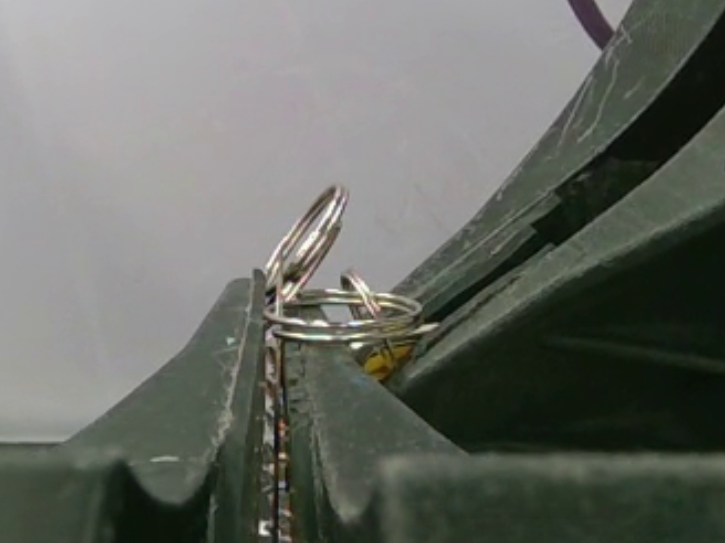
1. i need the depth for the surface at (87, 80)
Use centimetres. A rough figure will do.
~72 centimetres
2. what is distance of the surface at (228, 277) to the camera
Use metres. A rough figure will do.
~0.79 metres
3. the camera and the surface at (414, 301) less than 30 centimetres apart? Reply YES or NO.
YES
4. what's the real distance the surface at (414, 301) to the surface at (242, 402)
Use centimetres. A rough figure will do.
~7 centimetres
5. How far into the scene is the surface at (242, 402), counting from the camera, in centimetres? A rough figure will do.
~9 centimetres
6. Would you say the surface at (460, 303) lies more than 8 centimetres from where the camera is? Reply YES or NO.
YES
